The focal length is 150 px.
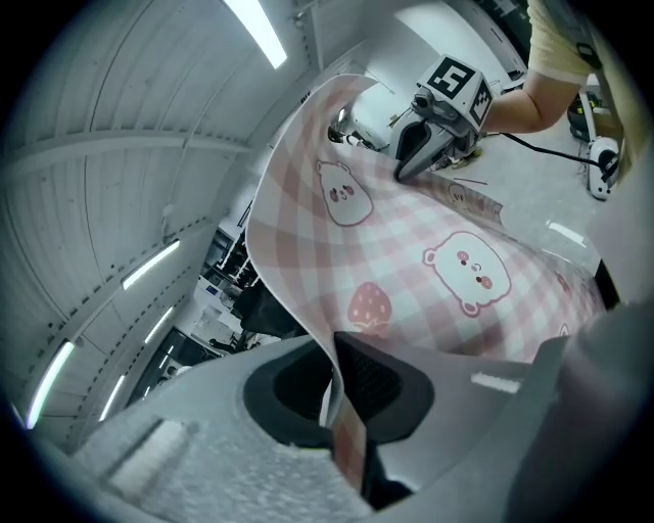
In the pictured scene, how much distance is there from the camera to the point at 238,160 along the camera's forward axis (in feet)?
8.377

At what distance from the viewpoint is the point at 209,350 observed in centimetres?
396.3

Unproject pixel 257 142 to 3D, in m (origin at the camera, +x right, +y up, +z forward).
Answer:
(-1.372, 2.200, 2.407)

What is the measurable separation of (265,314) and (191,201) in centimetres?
257.8

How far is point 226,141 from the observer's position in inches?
71.62

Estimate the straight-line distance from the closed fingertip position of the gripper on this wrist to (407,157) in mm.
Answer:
243

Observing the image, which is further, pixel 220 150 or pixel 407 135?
pixel 220 150

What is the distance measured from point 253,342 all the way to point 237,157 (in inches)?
182.34

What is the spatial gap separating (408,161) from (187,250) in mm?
4596

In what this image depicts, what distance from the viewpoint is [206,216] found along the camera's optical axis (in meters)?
3.059

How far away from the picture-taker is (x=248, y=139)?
2335mm

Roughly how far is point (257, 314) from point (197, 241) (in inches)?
137.06

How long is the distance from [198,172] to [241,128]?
1011 millimetres

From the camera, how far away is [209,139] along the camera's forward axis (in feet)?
4.812

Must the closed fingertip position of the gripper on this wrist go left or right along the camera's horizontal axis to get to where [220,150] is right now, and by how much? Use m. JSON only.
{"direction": "left", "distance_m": 1.783}

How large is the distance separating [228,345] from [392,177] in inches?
182.44

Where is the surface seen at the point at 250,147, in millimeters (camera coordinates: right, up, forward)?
(-1507, 2125, 2442)

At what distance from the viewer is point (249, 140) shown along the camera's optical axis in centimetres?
235.1

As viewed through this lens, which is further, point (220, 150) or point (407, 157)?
point (220, 150)

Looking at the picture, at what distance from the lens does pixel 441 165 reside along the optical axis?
6.197 feet

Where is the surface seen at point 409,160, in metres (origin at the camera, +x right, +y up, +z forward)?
(0.119, 0.141, 0.189)

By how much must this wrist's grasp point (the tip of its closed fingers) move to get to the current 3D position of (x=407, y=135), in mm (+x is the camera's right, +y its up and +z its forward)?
(120, 250, 85)

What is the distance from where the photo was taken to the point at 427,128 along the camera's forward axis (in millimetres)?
162
